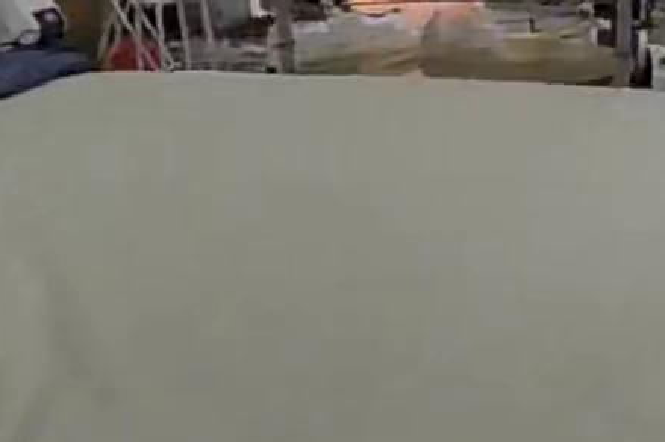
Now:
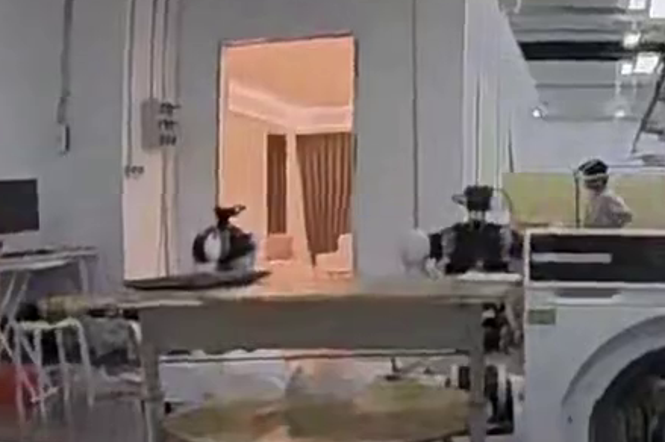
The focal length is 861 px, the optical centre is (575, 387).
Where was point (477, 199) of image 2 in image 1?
out of view
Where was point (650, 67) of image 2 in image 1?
out of view
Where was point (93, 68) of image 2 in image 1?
out of view
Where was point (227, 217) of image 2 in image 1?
out of view
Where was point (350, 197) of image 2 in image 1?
out of view
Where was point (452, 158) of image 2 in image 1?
out of view
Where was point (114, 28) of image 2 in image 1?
out of view
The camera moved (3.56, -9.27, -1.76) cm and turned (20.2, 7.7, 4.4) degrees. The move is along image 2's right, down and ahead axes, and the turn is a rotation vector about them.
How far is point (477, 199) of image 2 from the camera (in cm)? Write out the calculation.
In image 1: out of view, so can't triangulate
Estimated depth ≈ 299.5 cm
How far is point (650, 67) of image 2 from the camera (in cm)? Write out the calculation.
In image 1: out of view, so can't triangulate
Estimated depth ≈ 856.3 cm
